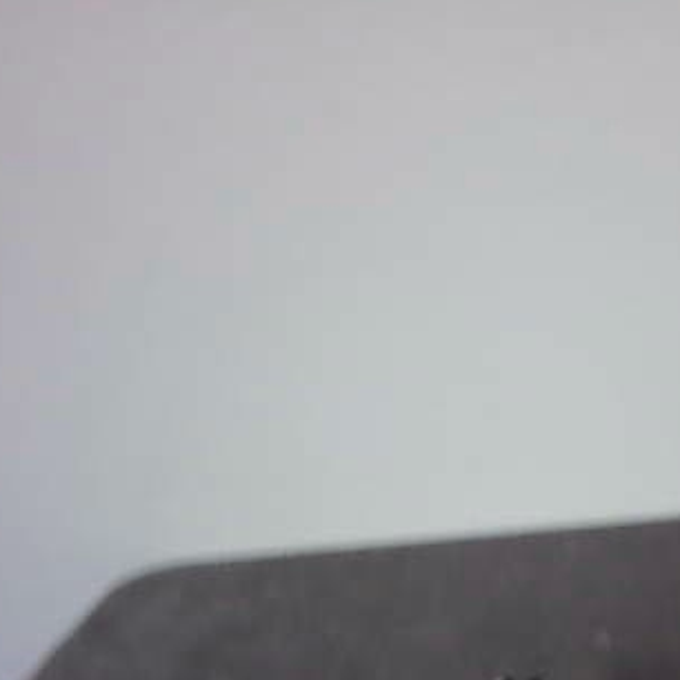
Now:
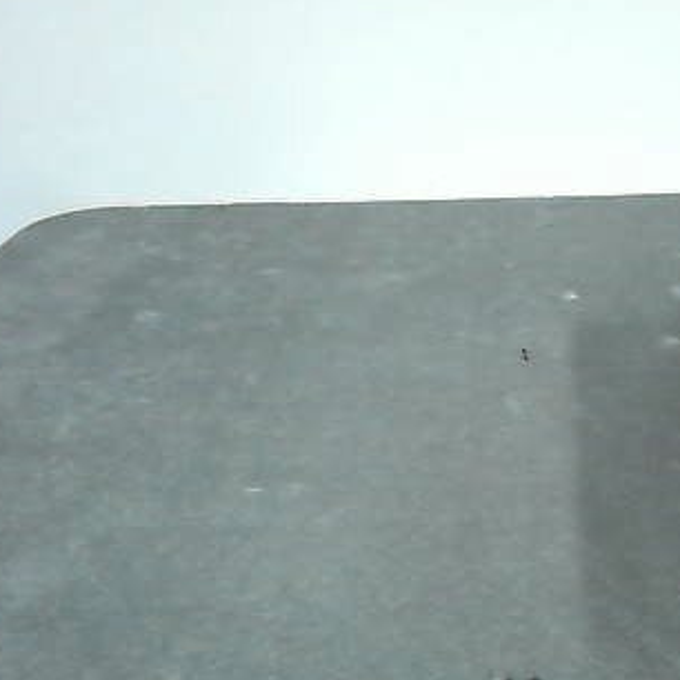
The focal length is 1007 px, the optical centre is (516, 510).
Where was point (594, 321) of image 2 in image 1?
[626, 669]
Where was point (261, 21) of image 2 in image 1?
[320, 405]
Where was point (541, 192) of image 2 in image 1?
[570, 524]
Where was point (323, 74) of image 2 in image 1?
[374, 443]
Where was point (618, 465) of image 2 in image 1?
out of view
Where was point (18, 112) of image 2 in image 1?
[109, 491]
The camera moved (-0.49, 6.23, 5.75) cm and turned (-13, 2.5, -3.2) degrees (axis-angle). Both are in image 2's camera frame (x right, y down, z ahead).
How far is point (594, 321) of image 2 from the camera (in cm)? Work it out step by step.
Same point in image 1: (626, 669)
Lens distortion: small
Without the rotation = (626, 669) rotated by (13, -2.5, 3.2) degrees = (578, 444)
Shift in y = 444 − 321 = 123 px
Pixels from centre = 444 − 510 = -66 px
Depth = (focal length × move down − pixels from centre × move ahead) / shift = (1007 × 6.23 − (-66) × 5.75) / 123 = (6273.61 − (-379.5)) / 123 = 6653.11 / 123 = 54.1 cm
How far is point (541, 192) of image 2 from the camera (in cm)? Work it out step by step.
Same point in image 1: (570, 524)
Lens distortion: small
Without the rotation = (570, 524) rotated by (13, -2.5, 3.2) degrees = (532, 294)
Shift in y = 294 − 192 = 102 px
Pixels from centre = 294 − 510 = -216 px
Depth = (focal length × move down − pixels from centre × move ahead) / shift = (1007 × 6.23 − (-216) × 5.75) / 102 = (6273.61 − (-1242)) / 102 = 7515.61 / 102 = 73.7 cm
